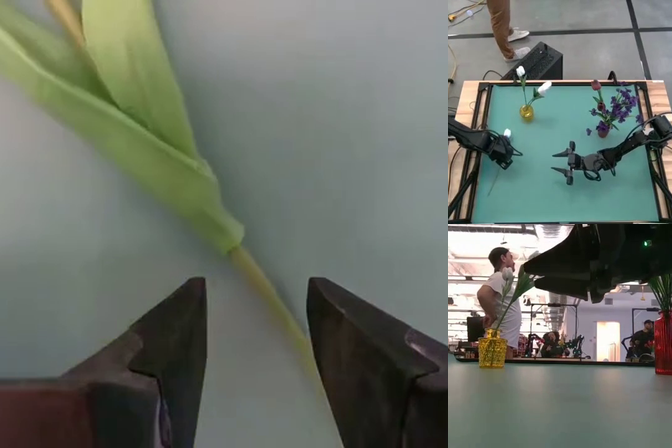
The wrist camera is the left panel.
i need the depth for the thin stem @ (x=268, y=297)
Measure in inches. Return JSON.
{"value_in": 4.5}
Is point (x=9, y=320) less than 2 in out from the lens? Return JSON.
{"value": false}
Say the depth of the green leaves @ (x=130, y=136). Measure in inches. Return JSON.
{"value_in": 3.6}
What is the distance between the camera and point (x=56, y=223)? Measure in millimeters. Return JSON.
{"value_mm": 97}
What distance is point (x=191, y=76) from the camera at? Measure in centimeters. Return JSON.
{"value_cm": 9.3}
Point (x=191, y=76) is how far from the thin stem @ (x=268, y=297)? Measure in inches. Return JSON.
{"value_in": 2.4}
